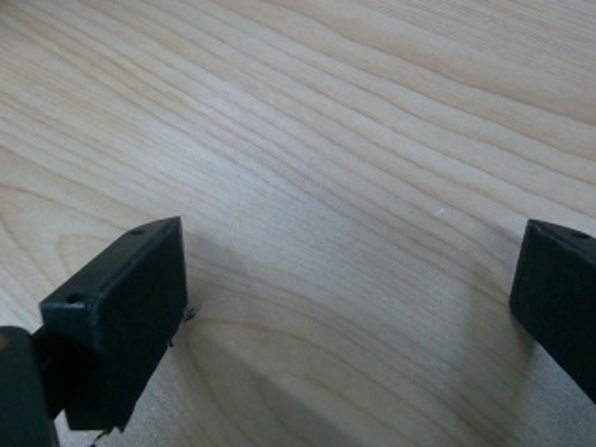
Operator: Judging by depth only, is pixel [494, 241] nearer to the viewer than pixel [86, 36]?
Robot: Yes.
Operator: Tell me the distance between pixel [222, 151] and pixel [371, 112]. [m] Tell me briefly.
Robot: It comes to 0.049 m.
Operator: Which one's further back, pixel [256, 304] or pixel [144, 129]? Tell me briefly.
Robot: Pixel [144, 129].
Operator: Where along the depth axis is pixel [371, 112], counting from the camera? [m] Tell me briefly.
Robot: That's 0.129 m.
Operator: When you look at this photo, can you tell me which of the two, pixel [162, 25] or pixel [222, 151], is positioned farther away from the camera that took it? Tell me briefly.
Robot: I'd go with pixel [162, 25].
Operator: How much is the distance from pixel [162, 25] to pixel [144, 129]? [m] Tell me briefly.
Robot: Around 0.050 m, point to point.
